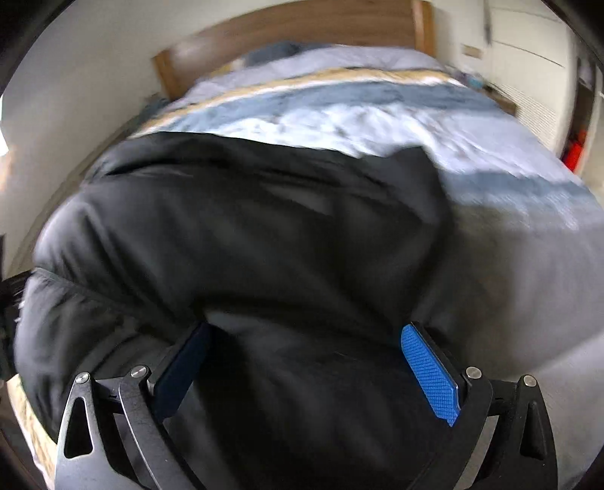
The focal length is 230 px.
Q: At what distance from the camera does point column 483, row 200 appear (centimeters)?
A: About 21.2 cm.
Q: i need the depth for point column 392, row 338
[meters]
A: About 0.110 m.
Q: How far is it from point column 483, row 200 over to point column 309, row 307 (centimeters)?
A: About 24.8 cm.
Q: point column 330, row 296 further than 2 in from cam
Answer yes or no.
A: Yes.
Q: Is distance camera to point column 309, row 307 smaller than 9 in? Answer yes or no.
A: Yes.
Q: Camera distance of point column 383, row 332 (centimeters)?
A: About 11.0 cm.
